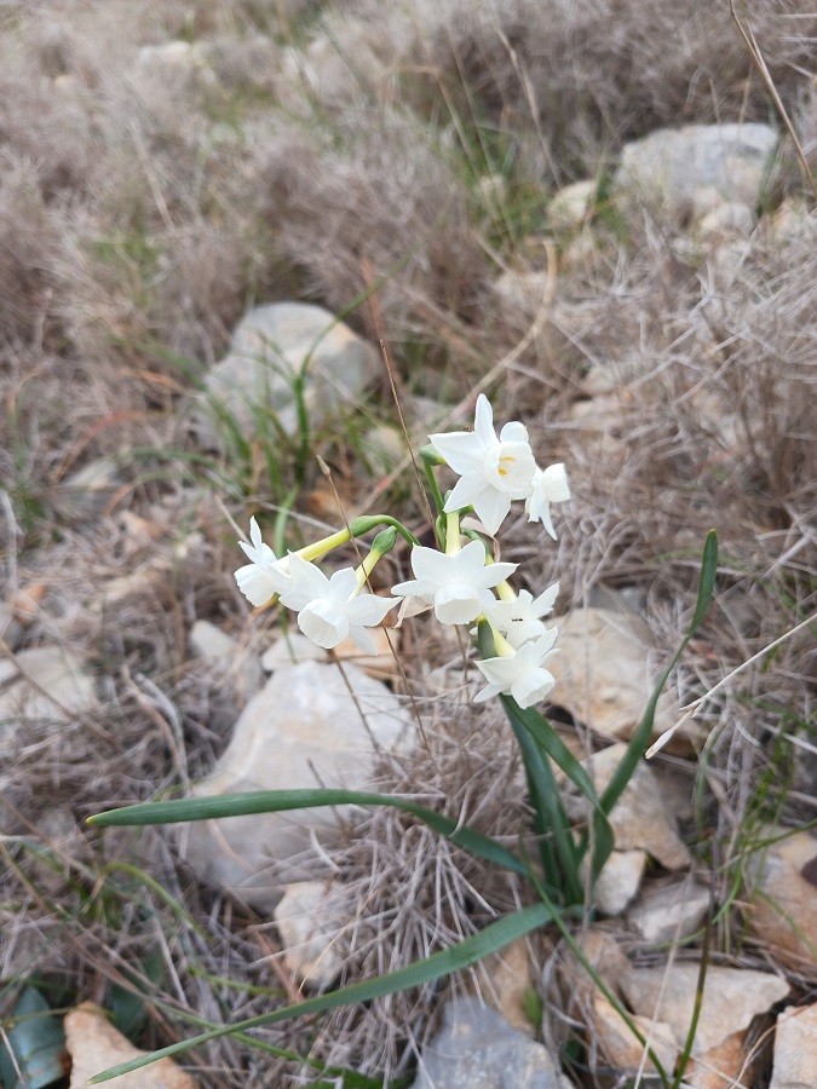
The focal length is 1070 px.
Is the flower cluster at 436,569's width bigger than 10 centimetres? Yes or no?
No.
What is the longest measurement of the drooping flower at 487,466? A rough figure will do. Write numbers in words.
Two centimetres.
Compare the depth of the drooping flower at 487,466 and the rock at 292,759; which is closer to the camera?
The drooping flower.
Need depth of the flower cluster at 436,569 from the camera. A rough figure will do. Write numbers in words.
Seventeen centimetres.
